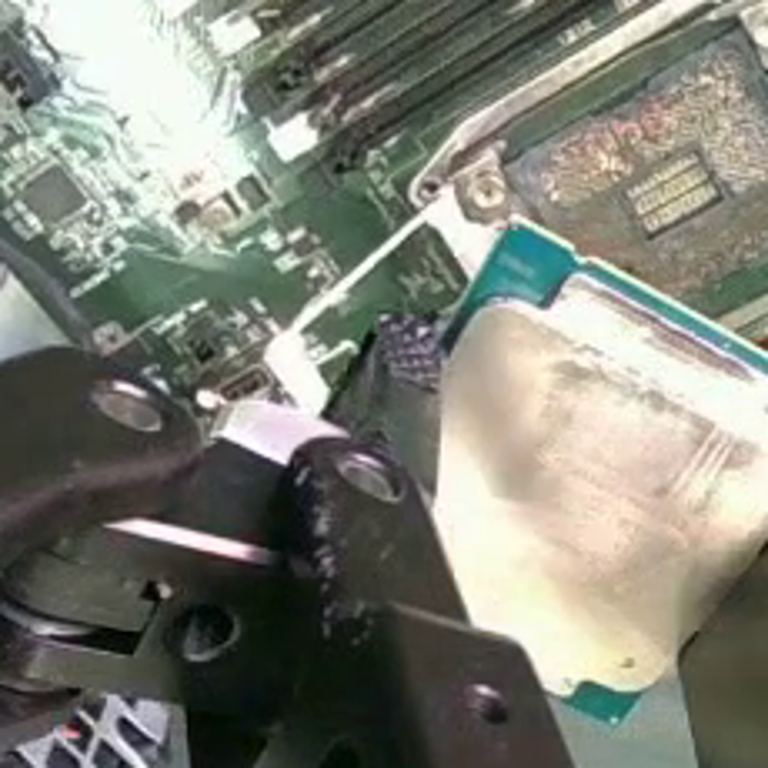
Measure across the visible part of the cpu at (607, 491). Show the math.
Real size ≈ 4.0 cm
Edge pixels: (439, 396), (743, 569)
Size in the image = √((743 - 439)² + (569 - 396)²) = 350 px
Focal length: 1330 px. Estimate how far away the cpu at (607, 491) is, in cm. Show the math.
Distance from the camera = focal length × real size / size in the image = 1330 × 4.0 / 350 = 15.2 cm
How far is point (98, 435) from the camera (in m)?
0.10
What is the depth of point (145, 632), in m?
0.10
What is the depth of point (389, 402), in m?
0.13
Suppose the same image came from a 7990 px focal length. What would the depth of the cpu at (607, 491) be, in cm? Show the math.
Distance from the camera = focal length × real size / size in the image = 7990 × 4.0 / 350 = 91.3 cm
